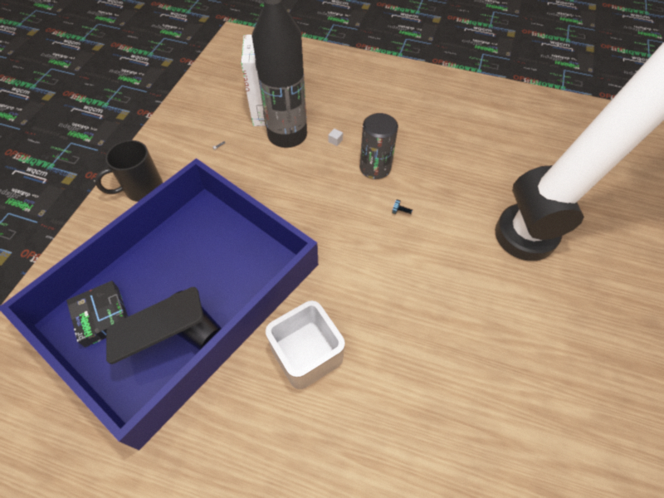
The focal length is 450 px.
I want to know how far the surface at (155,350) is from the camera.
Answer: 730 mm
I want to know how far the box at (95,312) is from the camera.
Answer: 735 mm
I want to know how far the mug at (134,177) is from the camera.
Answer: 836 mm
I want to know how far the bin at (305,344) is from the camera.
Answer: 736 mm
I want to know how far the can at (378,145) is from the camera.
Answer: 842 mm
